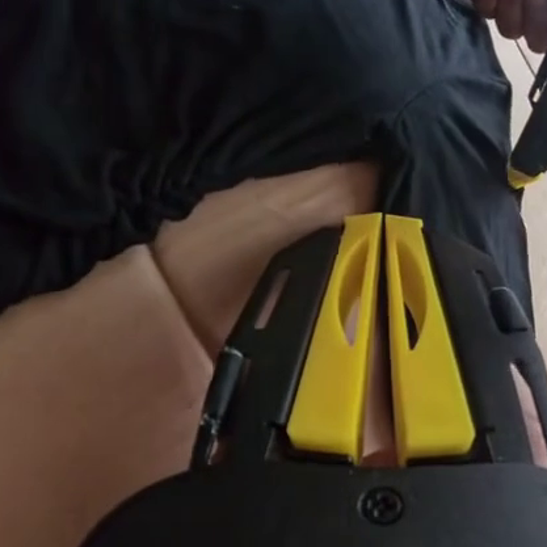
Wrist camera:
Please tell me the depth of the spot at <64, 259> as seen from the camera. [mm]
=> 155
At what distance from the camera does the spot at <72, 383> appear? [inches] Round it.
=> 6
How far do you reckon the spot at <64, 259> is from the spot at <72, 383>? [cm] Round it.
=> 6
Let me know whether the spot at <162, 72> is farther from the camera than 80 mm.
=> yes
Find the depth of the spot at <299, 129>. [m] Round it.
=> 0.21
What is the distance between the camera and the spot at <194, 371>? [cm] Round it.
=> 19
